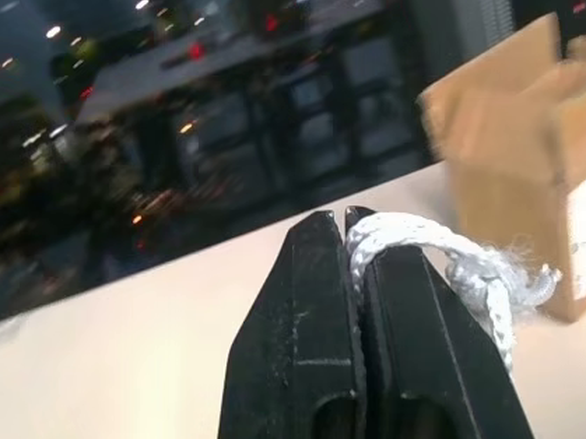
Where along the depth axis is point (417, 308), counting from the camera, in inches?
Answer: I'd estimate 2.8 in.
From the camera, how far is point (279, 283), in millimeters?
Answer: I'd estimate 75 mm.
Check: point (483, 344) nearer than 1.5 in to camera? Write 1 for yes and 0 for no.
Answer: 0
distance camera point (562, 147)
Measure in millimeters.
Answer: Maybe 272 mm.
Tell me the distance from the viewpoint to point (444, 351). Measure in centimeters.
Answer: 6.5 cm.
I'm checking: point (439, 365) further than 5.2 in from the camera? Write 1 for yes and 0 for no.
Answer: 0
